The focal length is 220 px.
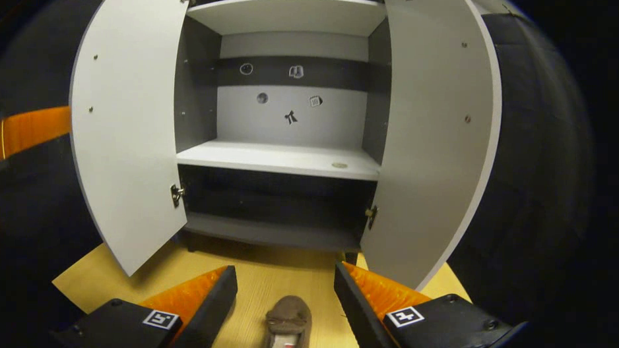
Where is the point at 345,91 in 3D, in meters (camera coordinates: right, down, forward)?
(0.123, -0.300, 0.631)

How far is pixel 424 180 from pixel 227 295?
28.0cm

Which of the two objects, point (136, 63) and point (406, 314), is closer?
point (406, 314)

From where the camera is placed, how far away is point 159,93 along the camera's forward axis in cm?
31.5

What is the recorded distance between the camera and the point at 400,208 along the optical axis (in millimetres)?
331

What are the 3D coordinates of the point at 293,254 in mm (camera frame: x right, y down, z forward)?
(-41, 276, 591)

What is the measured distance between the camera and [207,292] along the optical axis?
0.098 meters

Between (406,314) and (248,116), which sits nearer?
(406,314)

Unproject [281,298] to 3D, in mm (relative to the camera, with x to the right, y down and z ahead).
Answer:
(-49, 298, 368)

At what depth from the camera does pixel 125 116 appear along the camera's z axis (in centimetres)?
23.6

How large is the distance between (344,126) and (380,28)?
37.9 cm

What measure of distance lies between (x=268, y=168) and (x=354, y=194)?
333mm

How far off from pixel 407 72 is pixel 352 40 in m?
0.398

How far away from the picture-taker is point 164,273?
0.402 metres

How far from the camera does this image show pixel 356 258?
21.06 inches

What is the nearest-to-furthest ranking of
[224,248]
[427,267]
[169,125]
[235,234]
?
[427,267] → [169,125] → [235,234] → [224,248]

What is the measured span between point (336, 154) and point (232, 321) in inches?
21.21

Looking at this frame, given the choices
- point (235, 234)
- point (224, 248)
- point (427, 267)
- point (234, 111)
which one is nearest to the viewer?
point (427, 267)

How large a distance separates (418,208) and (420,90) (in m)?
0.200

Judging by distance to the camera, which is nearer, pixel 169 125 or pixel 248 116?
pixel 169 125

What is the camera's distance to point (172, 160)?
401mm

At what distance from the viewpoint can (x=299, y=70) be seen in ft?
1.981

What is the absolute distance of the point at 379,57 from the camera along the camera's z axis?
464 millimetres
